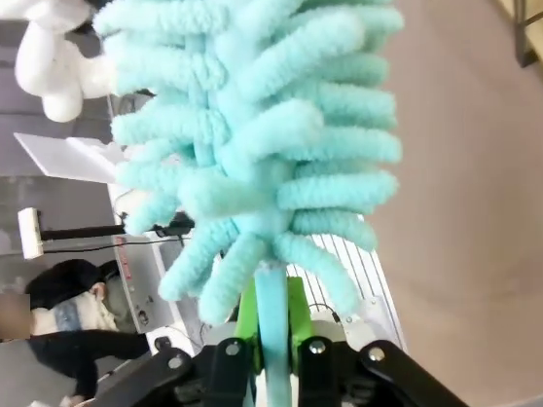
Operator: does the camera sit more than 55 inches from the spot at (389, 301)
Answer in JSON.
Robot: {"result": false}
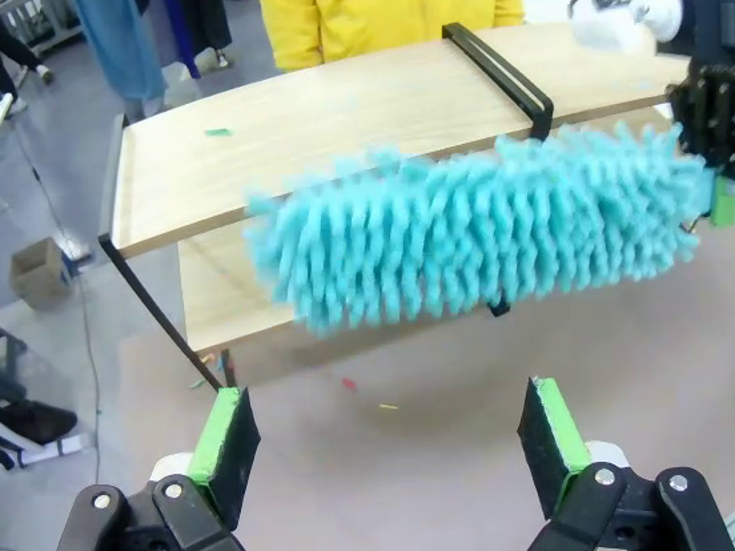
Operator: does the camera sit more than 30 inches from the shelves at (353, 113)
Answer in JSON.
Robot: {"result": false}
